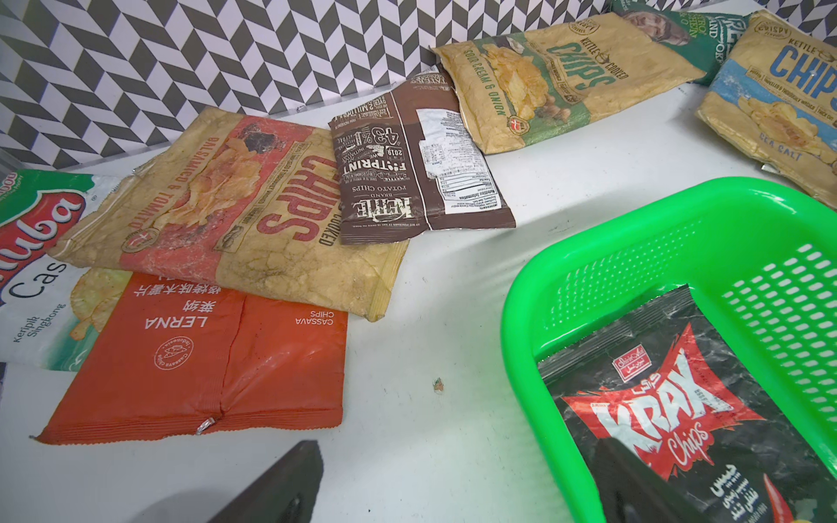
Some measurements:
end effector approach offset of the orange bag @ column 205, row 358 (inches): 4.4
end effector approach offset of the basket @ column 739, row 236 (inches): 6.2
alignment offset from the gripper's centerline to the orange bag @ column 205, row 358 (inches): 7.1 left, then 2.6 down
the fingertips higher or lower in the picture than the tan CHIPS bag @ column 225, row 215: lower
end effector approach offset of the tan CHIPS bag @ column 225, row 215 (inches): 7.7
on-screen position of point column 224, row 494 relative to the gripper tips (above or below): below
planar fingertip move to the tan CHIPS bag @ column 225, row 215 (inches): 7.7 left, then 0.6 up
